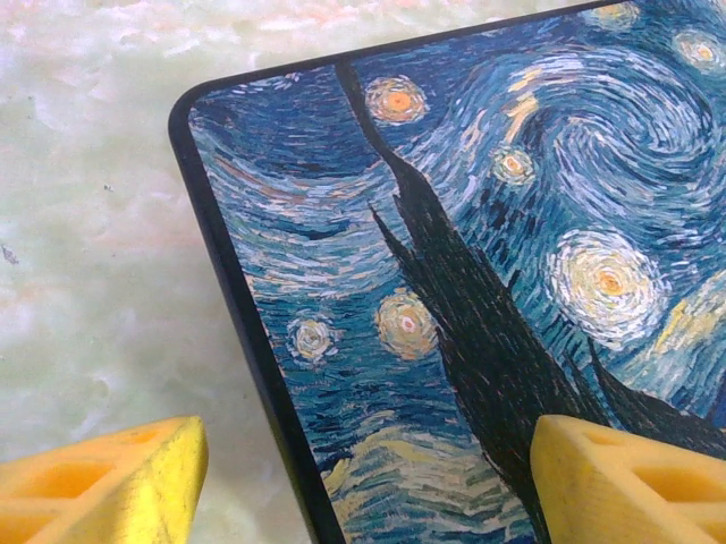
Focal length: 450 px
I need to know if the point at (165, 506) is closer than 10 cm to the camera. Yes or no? yes
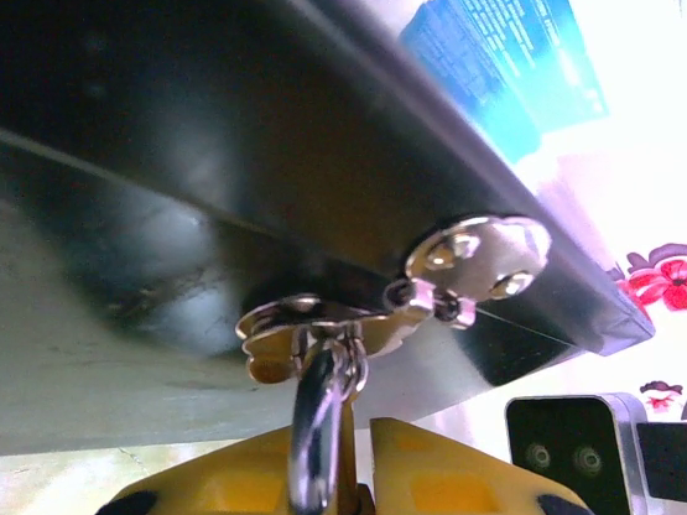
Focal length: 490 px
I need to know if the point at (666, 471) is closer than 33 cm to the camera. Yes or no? yes
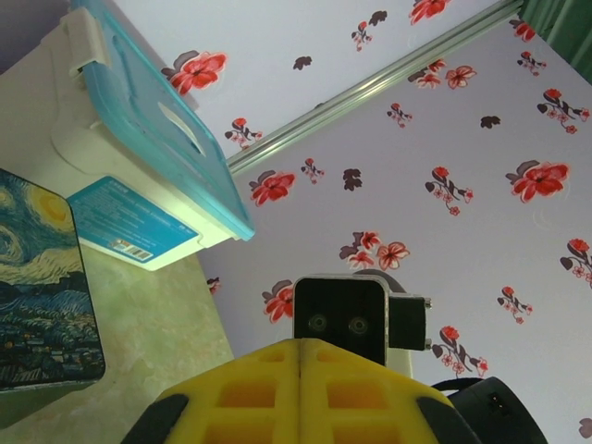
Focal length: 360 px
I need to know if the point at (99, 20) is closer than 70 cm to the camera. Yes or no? yes
